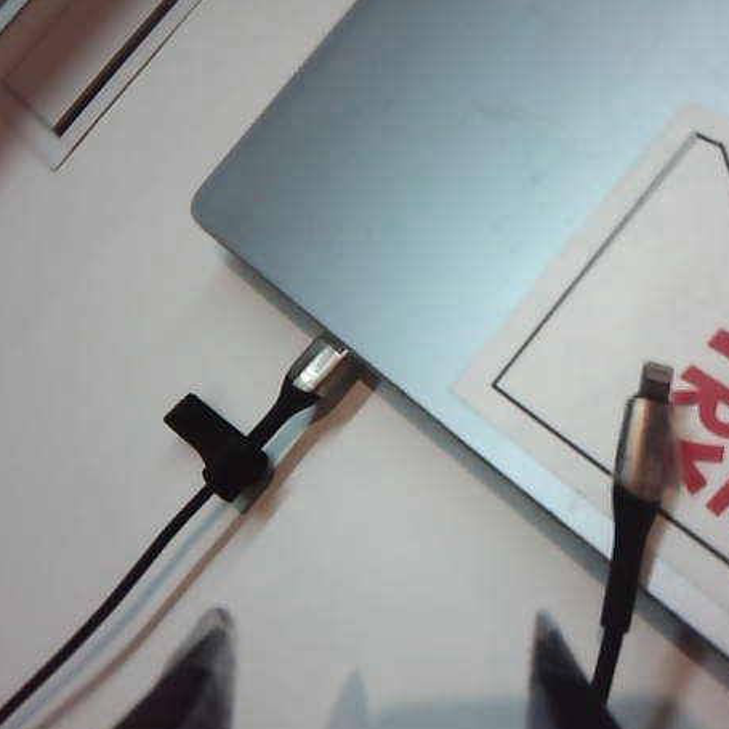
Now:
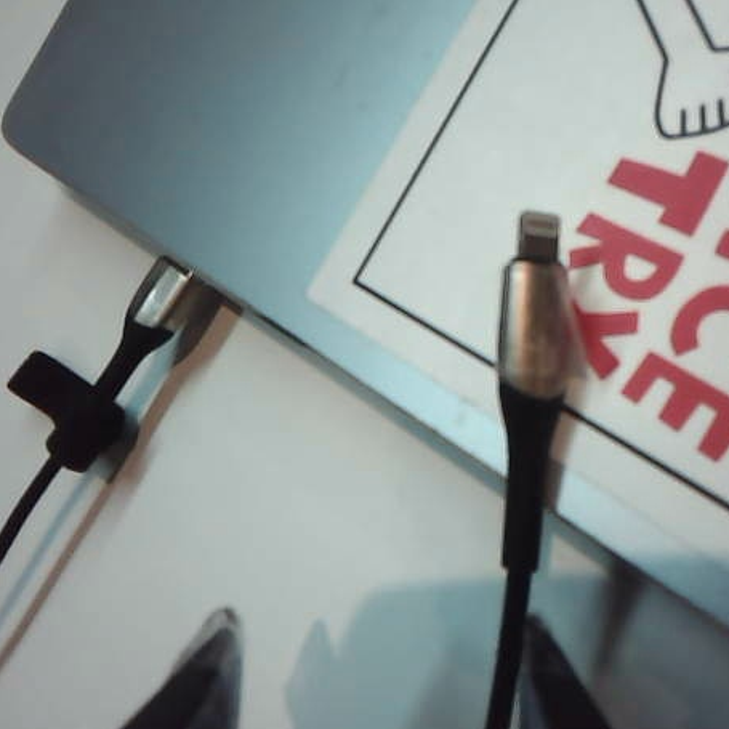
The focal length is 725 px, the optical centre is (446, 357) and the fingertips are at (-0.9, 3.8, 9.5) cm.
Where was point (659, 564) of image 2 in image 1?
[723, 639]
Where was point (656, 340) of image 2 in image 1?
out of view
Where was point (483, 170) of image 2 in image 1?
[608, 319]
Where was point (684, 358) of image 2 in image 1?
out of view
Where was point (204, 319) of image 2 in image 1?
[343, 389]
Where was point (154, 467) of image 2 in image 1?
[285, 505]
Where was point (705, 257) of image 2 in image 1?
out of view
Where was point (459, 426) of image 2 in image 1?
[571, 513]
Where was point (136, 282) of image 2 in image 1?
[293, 352]
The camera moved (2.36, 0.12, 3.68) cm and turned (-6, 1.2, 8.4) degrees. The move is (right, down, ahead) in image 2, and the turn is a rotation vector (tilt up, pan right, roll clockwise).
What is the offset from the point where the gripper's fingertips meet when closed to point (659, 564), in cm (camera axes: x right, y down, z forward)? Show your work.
Match in image 1: (723, 639)
Lens distortion: small
Without the rotation = (723, 639) rotated by (6, -1.2, -8.4) degrees = (729, 513)
Disparity in x = 729 - 659 = 70 px
Pixels from centre = 729 - 446 = 283 px
Depth = (focal length * move right - pixels from centre * move ahead) / disparity = (725 * 2.36 - 283 * 3.68) / 70 = (1711 - 1041.44) / 70 = 669.56 / 70 = 9.6 cm
Right of the camera = (x - centre x) * depth / focal length = (659 - 446) * 9.6 / 725 = 2.8 cm
Down from the camera = (y - centre y) * depth / focal length = (564 - 357) * 9.6 / 725 = 2.7 cm
From the fingertips = (right, down, depth) - fingertips = (2.8, 2.7, 9.6) - (-0.9, 3.8, 9.5) = (3.7, -1.1, 0.1) cm
Would closing now pinch that exact spot? maybe
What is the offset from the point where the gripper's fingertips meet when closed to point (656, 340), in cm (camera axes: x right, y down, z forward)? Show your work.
Match in image 1: out of view, so can't triangulate
Estimated depth ≈ 10.2 cm
Right of the camera = (x - centre x) * depth / focal length = (656 - 446) * 10.2 / 725 = 3.0 cm
Down from the camera = (y - centre y) * depth / focal length = (340 - 357) * 10.2 / 725 = -0.2 cm
From the fingertips = (right, down, depth) - fingertips = (3.0, -0.2, 10.2) - (-0.9, 3.8, 9.5) = (3.9, -4.0, 0.7) cm
Would closing now pinch that exact spot? no
